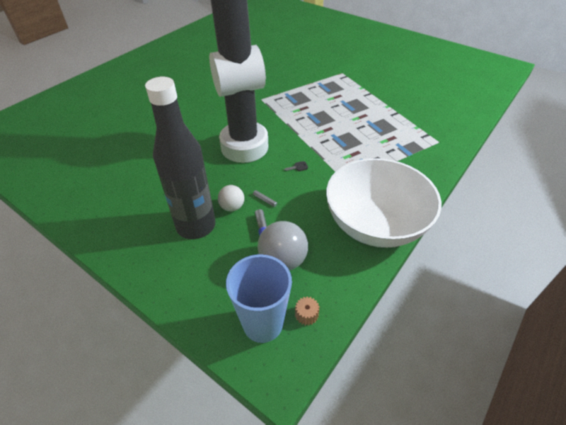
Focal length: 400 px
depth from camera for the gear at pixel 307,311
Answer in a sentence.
The photo places the gear at pixel 307,311 at a depth of 47.9 centimetres.

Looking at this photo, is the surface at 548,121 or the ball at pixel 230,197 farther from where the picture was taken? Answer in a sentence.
For the surface at 548,121 versus the ball at pixel 230,197, the deeper object is the surface at 548,121.

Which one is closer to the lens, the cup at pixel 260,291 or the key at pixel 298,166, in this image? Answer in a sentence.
Comparing how far the cup at pixel 260,291 and the key at pixel 298,166 are from the camera, the nearer is the cup.

